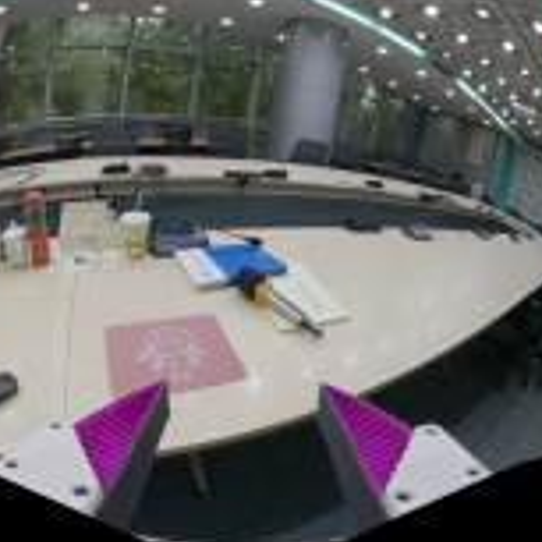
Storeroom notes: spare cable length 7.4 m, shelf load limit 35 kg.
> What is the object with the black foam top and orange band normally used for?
It is a microphone, used to pick up someone's voice so it can be amplified or recorded.
> Estimate the distance between the camera and the pillar located at (313, 90).
3.87 m
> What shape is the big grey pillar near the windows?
A round cylinder
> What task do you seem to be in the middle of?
Handling items on a meeting table
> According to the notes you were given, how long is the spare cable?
7.4 m
